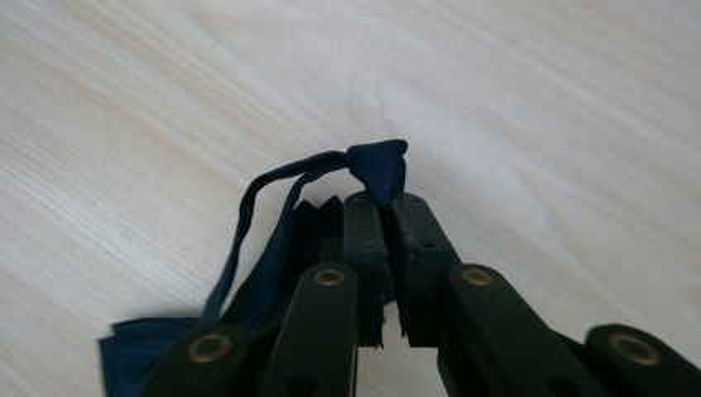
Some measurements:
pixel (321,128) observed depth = 15.6 cm
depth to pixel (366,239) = 8.2 cm
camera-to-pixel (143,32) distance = 15.9 cm
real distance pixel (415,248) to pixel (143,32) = 15.9 cm
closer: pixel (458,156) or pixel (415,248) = Pixel (415,248)
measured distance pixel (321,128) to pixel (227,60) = 5.2 cm
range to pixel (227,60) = 15.9 cm
